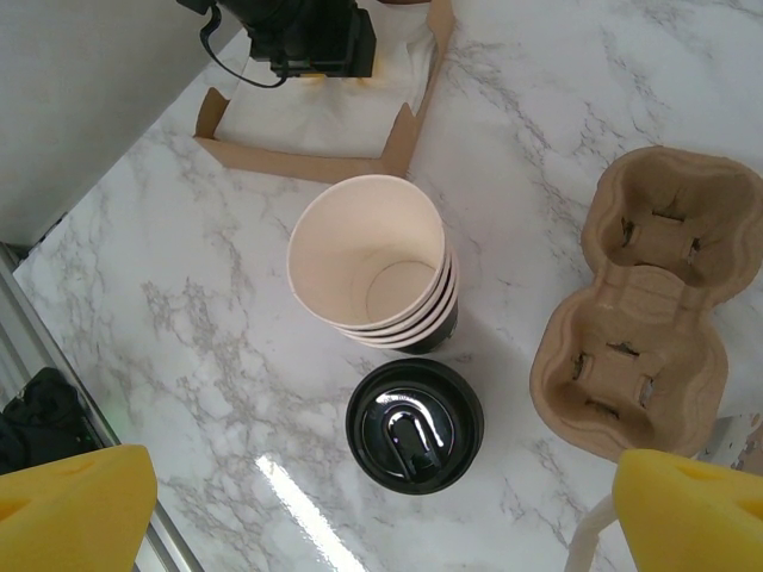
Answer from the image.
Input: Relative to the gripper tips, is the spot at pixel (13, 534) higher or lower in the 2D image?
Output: lower
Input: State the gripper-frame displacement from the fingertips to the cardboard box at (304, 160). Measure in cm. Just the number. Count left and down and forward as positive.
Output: [7.2, -0.4, 35.2]
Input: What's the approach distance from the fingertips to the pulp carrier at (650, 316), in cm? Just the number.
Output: 19.6
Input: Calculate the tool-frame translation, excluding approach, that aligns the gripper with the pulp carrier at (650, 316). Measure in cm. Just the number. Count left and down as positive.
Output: [-16.9, 6.8]
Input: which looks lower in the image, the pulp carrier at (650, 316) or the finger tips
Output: the finger tips
